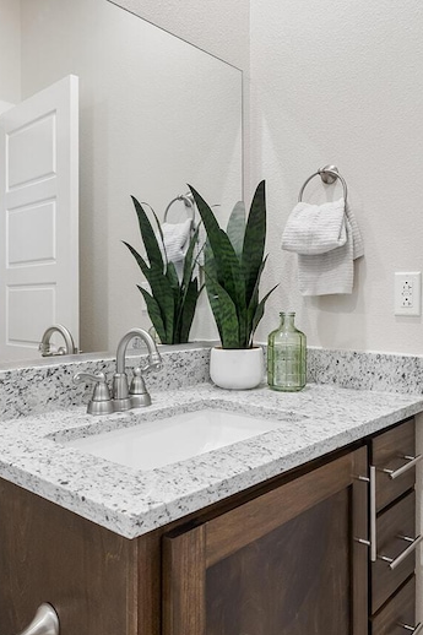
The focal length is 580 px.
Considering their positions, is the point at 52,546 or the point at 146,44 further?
the point at 146,44

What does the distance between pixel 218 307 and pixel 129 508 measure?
921 mm

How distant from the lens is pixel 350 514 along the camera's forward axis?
1.16 meters

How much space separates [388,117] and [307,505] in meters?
1.03

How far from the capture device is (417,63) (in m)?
1.46

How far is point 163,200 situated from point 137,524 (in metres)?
1.05

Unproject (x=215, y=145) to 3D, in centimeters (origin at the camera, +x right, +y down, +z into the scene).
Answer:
(1, -52, 176)

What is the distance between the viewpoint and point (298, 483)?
1.00 meters

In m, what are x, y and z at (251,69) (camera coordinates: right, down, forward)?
(0.13, -0.80, 1.86)

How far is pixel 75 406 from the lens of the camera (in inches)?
52.1

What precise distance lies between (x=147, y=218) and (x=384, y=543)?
3.21 feet

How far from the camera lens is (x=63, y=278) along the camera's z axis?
4.44 feet

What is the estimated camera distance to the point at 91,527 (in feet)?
2.66

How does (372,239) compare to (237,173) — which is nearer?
(372,239)

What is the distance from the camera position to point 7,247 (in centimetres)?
125

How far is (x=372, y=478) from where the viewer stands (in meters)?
1.22

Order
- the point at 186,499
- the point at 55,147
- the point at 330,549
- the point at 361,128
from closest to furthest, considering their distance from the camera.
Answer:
the point at 186,499
the point at 330,549
the point at 55,147
the point at 361,128

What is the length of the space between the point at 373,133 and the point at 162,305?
0.74m

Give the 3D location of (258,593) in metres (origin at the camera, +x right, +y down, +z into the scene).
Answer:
(0.07, 0.44, 0.93)

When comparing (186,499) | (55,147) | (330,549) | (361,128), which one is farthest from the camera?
(361,128)

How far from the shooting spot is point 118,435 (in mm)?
1235

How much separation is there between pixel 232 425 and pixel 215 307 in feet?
1.22
